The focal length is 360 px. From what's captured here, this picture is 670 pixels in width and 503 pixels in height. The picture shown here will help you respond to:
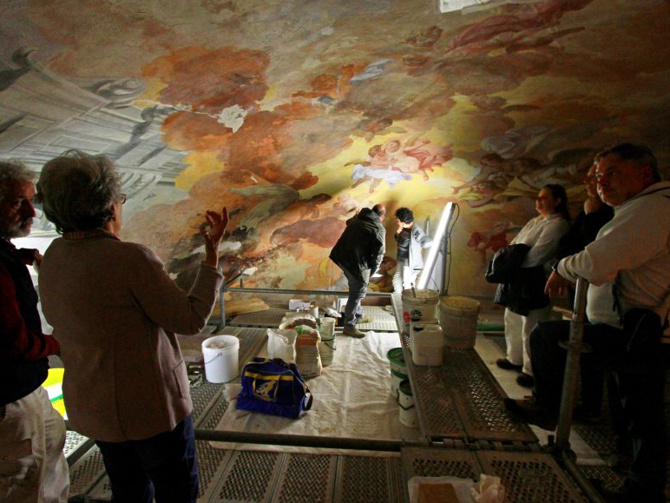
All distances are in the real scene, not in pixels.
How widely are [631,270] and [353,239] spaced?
3615mm

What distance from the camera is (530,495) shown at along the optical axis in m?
1.66

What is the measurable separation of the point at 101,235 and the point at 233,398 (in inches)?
107

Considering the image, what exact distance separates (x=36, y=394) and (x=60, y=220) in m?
1.19

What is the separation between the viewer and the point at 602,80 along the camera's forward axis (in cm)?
365

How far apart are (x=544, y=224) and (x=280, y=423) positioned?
2983 mm

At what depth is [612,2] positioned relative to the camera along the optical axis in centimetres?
266

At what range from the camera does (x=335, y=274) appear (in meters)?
7.75

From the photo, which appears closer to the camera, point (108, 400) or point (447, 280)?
point (108, 400)

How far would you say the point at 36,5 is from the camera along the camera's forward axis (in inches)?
81.4

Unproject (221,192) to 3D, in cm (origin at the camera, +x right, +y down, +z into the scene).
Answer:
(-165, -86, 528)

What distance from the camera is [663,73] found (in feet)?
11.6

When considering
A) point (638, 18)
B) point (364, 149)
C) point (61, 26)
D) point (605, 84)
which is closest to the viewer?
point (61, 26)

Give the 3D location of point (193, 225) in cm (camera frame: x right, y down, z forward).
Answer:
(-219, -40, 562)

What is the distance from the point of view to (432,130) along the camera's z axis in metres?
4.71

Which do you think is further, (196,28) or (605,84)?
(605,84)

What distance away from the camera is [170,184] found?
4.68 m

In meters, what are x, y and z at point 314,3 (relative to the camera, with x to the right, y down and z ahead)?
(-0.14, -1.72, 2.52)

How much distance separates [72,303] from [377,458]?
2.49 metres

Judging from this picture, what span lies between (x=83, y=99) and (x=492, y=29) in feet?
11.0

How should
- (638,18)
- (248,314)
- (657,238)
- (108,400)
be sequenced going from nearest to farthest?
(108,400) < (657,238) < (638,18) < (248,314)

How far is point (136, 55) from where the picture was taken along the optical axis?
8.90ft
